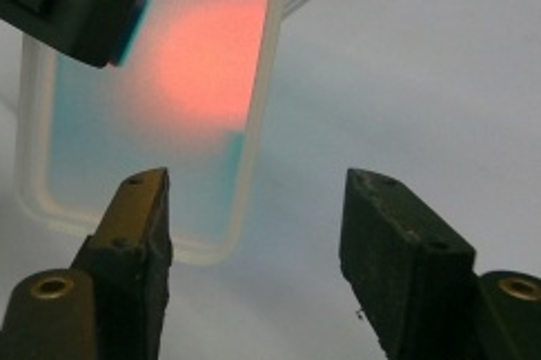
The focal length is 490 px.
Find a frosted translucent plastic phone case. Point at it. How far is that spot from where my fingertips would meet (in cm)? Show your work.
Where the fingertips would meet: pixel (253, 205), depth ≈ 11.2 cm
Frosted translucent plastic phone case: pixel (165, 110), depth ≈ 15.2 cm
Forward = object depth - fingertip depth = 15.2 - 11.2 = 4.0 cm
Right of the fingertips ≈ -2.4 cm
Down from the fingertips ≈ -2.8 cm
Distance = sqrt(forward^2 + right^2 + down^2) = sqrt(4.0^2 + (-2.4)^2 + (-2.8)^2) = 5.4 cm
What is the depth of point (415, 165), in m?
0.221
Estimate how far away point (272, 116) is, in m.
0.260
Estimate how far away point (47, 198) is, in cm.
16.7
